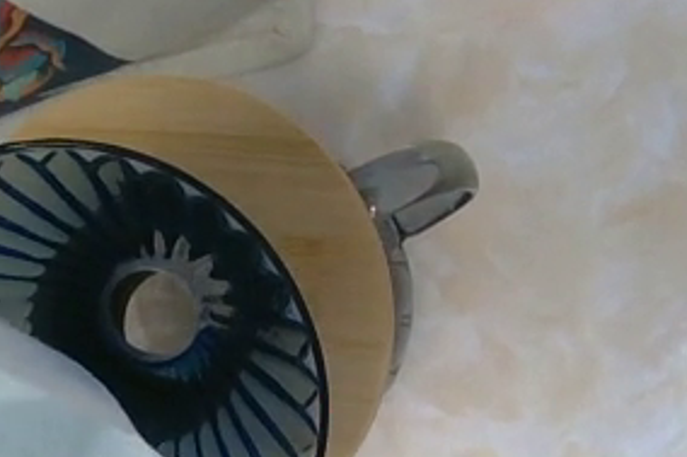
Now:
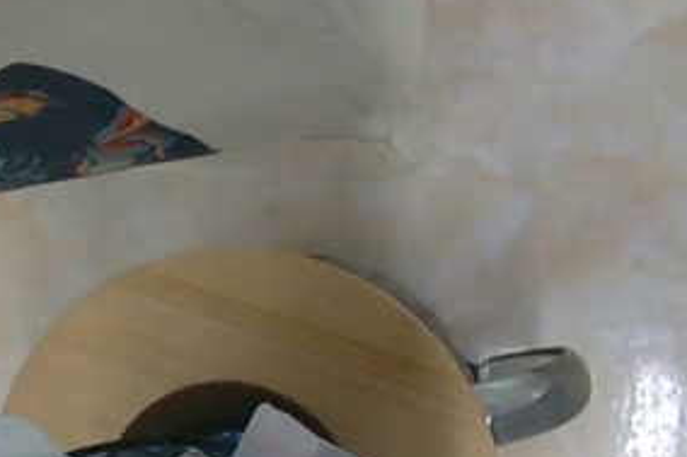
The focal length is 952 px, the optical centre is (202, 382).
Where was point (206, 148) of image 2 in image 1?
[106, 56]
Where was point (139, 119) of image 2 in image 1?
[17, 14]
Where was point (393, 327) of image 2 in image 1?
[247, 116]
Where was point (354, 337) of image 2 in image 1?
[217, 133]
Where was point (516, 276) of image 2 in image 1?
[417, 122]
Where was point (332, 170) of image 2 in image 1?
[234, 69]
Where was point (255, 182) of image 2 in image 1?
hidden
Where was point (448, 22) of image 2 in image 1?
out of view
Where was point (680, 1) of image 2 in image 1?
out of view
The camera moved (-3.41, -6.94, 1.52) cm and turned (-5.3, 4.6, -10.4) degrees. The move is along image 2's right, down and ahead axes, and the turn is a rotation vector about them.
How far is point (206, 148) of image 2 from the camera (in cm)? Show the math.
In image 1: (106, 56)
Lens distortion: small
With the camera's turn undone = (106, 56) rotated by (5.3, -4.6, 10.4) degrees = (95, -69)
Shift in y = -69 - 148 = -217 px
Pixels from centre = -69 - 382 = -451 px
Depth = (focal length × move down - pixels from centre × move ahead) / shift = (952 × (-6.94) - (-451) × 1.52) / (-217) = (-6606.88 - (-685.52)) / (-217) = -5921.36 / (-217) = 27.3 cm
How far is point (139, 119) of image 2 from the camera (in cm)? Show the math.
In image 1: (17, 14)
Lens distortion: small
With the camera's turn undone = (17, 14) rotated by (5.3, -4.6, 10.4) degrees = (9, -135)
Shift in y = -135 - 119 = -254 px
Pixels from centre = -135 - 382 = -517 px
Depth = (focal length × move down - pixels from centre × move ahead) / shift = (952 × (-6.94) - (-517) × 1.52) / (-254) = (-6606.88 - (-785.84)) / (-254) = -5821.04 / (-254) = 22.9 cm
